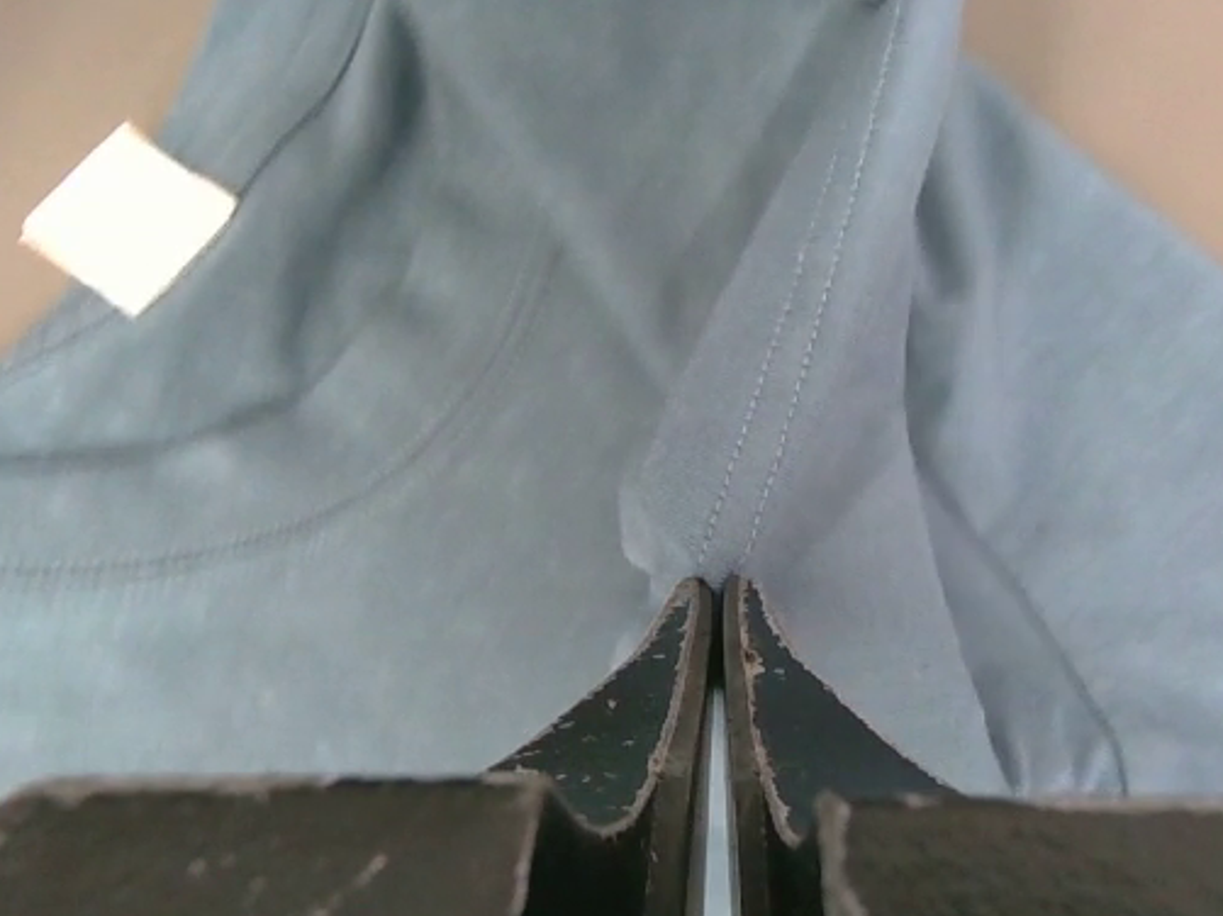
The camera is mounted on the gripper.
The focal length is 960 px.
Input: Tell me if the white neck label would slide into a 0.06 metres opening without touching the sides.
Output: yes
